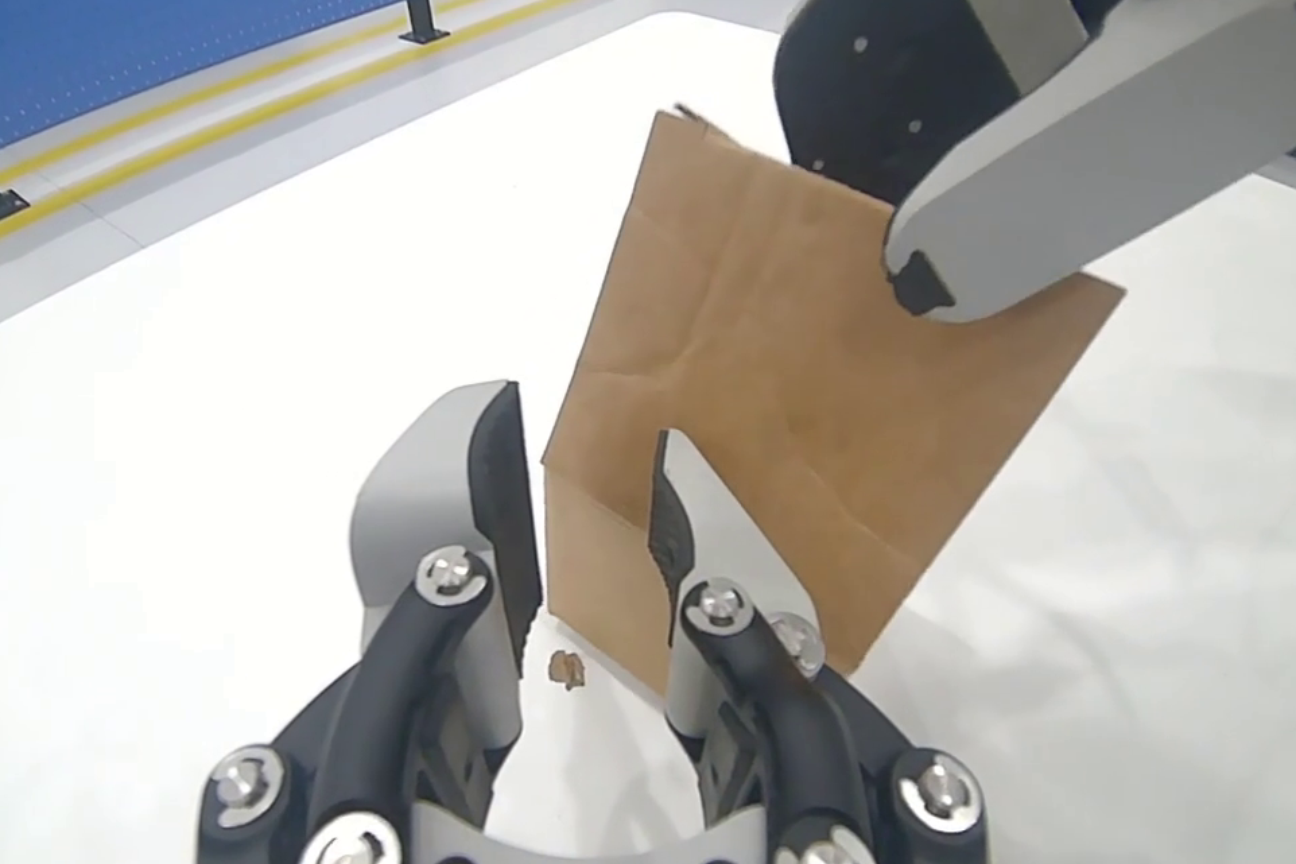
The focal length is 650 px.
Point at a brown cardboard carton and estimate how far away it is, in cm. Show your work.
Position in the image: (751, 328)
Opposite edges: (576, 364), (961, 519)
Size in the image = √((961 - 576)² + (519 - 364)²) = 415 px
Actual size ≈ 8.1 cm
Depth = focal length × actual size / size in the image = 650 × 8.1 / 415 = 12.7 cm
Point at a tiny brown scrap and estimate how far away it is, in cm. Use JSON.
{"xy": [565, 669], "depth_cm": 20.9}
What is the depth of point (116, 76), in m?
1.73
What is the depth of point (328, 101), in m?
2.04
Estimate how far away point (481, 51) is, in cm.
228.9
